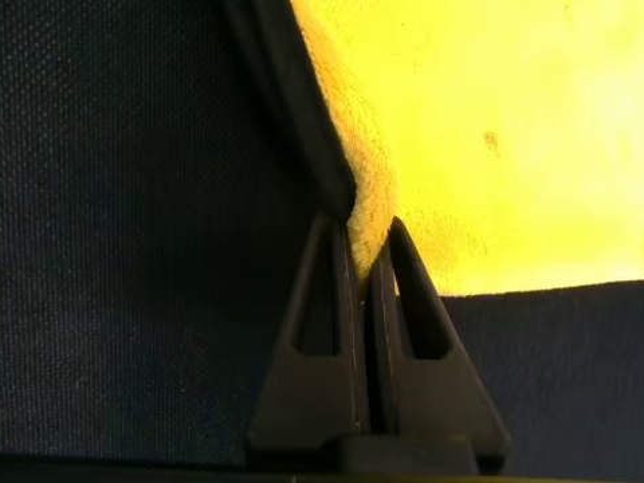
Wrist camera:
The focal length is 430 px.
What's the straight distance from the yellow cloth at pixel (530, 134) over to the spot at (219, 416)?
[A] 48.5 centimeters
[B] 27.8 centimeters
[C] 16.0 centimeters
[C] 16.0 centimeters
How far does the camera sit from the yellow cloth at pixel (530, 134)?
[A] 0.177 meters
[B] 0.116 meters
[A] 0.177 meters
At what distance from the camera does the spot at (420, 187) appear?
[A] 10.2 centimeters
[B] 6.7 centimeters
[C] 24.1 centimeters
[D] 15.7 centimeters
[D] 15.7 centimeters
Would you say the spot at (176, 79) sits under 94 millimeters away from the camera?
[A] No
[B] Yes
[A] No
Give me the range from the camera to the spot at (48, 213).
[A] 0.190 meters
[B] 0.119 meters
[B] 0.119 meters
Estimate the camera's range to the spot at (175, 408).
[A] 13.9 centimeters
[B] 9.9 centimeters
[A] 13.9 centimeters
